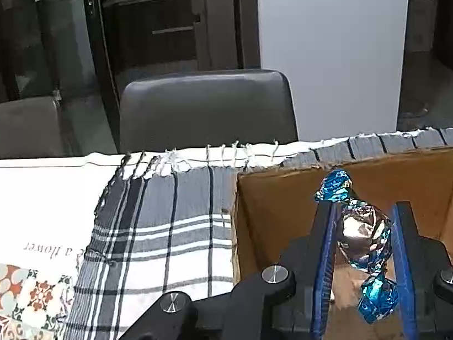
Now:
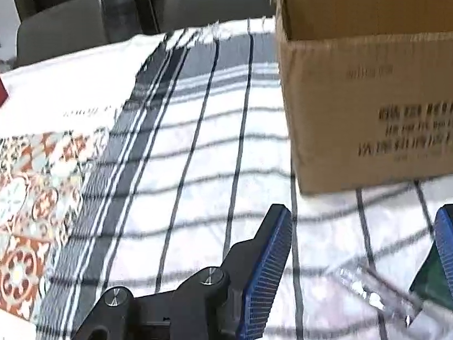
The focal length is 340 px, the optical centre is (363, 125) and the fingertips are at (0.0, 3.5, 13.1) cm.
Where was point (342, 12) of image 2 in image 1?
[305, 196]
